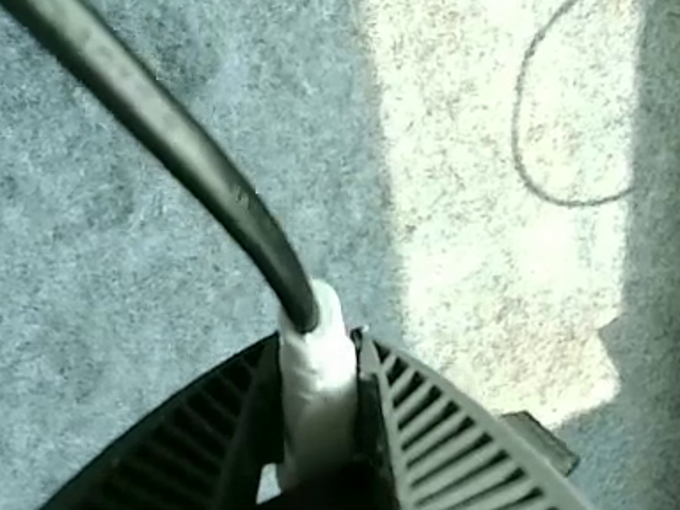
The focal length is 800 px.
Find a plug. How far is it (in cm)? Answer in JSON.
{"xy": [316, 400], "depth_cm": 11.8}
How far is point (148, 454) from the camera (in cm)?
10.1
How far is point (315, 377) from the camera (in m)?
0.116
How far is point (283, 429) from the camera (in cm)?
12.2
